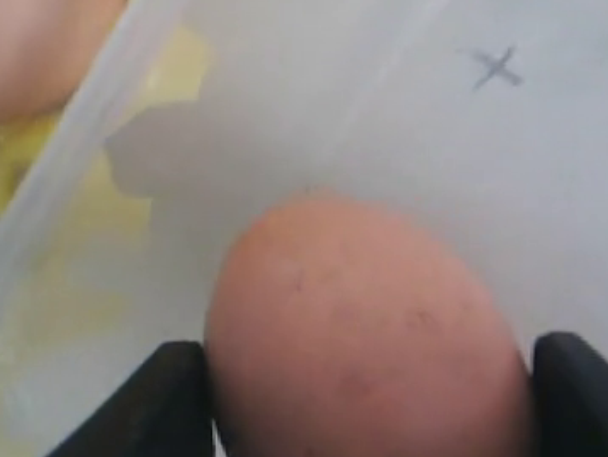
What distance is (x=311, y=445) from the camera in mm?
100

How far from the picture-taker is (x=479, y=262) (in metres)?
0.148

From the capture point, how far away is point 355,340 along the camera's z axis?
100 mm

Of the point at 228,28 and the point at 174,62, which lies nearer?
the point at 174,62

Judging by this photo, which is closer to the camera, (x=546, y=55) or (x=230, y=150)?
(x=546, y=55)

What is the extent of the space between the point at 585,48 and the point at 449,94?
0.025 m

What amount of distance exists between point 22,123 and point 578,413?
95mm

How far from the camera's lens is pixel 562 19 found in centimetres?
13.8

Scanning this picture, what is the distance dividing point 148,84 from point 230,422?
59 millimetres

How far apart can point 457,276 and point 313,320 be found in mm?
20

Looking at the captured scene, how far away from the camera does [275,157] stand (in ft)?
0.538

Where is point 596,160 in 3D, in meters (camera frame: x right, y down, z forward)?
(0.049, -0.011, 0.137)

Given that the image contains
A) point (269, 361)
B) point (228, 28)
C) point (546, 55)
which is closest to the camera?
point (269, 361)

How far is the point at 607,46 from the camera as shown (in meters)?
0.135

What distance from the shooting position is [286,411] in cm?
10.1

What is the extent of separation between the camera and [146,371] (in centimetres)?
10.9

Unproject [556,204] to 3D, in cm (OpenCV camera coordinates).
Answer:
(4.3, -0.4, 14.1)

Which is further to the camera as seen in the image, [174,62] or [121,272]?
[121,272]

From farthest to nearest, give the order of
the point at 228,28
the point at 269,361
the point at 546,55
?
the point at 228,28, the point at 546,55, the point at 269,361

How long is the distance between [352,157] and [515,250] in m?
0.036

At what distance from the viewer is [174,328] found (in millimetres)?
173

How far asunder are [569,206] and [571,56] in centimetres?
2.5

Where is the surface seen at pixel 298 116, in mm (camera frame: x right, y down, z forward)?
(-1, -22, 162)
